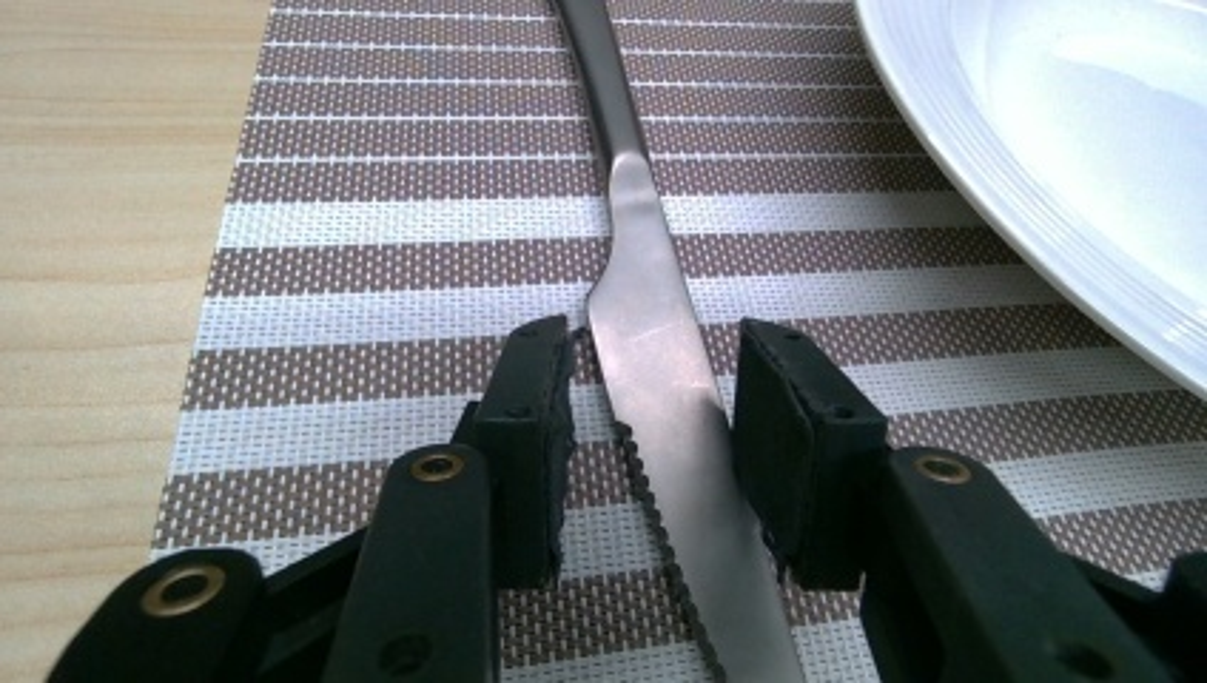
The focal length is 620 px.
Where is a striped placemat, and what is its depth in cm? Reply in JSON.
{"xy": [414, 237], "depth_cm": 12.7}
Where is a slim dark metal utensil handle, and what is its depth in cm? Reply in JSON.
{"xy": [604, 92], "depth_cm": 15.0}
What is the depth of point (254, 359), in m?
0.111
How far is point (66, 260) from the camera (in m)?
0.116
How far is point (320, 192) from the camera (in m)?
0.130
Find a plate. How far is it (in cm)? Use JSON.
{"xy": [1049, 89], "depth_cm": 16.8}
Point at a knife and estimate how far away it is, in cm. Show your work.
Pixel: (659, 379)
Opposite edges: (601, 362), (699, 333)
Size in pixels = sqrt((699 - 601)^2 + (362 - 333)^2) = 102 px
Real size: about 2.0 cm
Depth = focal length * real size / size in pixels = 620 * 2.0 / 102 = 12.2 cm
